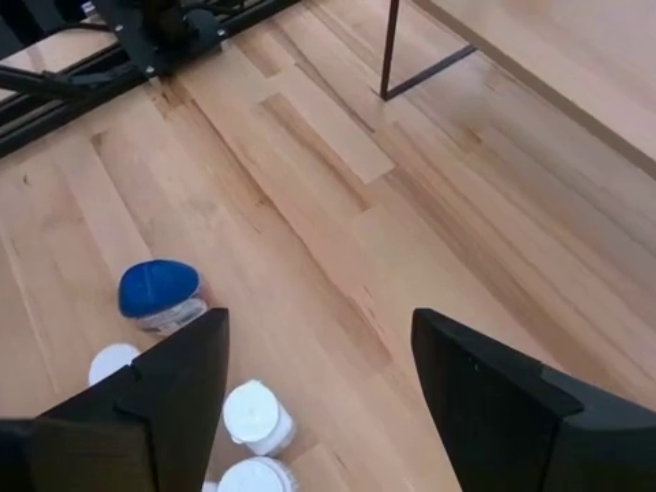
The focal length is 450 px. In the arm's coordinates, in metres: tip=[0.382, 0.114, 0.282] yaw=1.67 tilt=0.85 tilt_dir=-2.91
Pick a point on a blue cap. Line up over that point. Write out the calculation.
Blue cap: pixel (157, 290)
Going straight down, the gripper lands at: (350, 436)
Offset right in the image ≈ -0.142 m
Offset up in the image ≈ 0.100 m
Image right, in the arm's axes = (cos(yaw), sin(yaw)) = (cos(1.67), sin(1.67)) = (-0.099, 0.995)
Image up, in the arm's axes = (-sin(yaw), cos(yaw)) = (-0.995, -0.099)
Move = offset right × image right + offset up × image up = -0.142 × (-0.099, 0.995) + 0.100 × (-0.995, -0.099) = (-0.085, -0.151) m
Goal = tip + move = (0.382, 0.114) + (-0.085, -0.151) = (0.297, -0.037) m
Length of the move = √((-0.085)² + (-0.151)²) = 0.173 m
Lined up already (within 0.02 m)? 0.173 ≥ 0.02, so no
